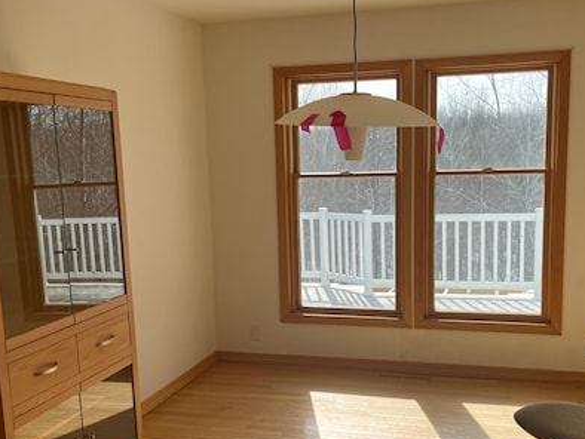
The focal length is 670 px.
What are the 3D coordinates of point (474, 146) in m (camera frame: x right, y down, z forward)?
(1.28, -0.51, 4.71)

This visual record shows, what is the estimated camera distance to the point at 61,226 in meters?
2.82

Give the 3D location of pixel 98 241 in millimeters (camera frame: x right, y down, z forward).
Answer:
(-885, 101, 3050)

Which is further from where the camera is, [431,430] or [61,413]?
[431,430]

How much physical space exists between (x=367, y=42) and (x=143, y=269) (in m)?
2.21

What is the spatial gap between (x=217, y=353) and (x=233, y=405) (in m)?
1.02

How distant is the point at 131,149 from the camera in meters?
4.20

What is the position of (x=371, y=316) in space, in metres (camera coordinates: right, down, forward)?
(0.60, 0.74, 5.02)

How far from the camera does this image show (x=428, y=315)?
16.1ft

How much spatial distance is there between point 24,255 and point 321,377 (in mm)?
2777

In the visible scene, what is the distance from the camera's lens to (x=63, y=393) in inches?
107

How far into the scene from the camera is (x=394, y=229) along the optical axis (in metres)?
4.92

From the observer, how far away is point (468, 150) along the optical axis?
4.72 meters

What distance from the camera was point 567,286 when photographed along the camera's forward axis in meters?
4.54

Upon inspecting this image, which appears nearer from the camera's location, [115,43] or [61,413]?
[61,413]

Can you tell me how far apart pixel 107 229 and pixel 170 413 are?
1.67 meters

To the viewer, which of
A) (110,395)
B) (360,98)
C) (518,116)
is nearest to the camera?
(360,98)

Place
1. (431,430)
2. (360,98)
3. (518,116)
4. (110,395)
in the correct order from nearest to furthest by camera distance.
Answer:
(360,98) → (110,395) → (431,430) → (518,116)

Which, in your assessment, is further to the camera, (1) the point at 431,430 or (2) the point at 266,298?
(2) the point at 266,298

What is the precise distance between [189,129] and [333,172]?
1.11 meters

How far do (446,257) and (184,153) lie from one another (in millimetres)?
2046

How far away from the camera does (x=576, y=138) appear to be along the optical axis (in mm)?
4459

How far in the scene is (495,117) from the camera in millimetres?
4672
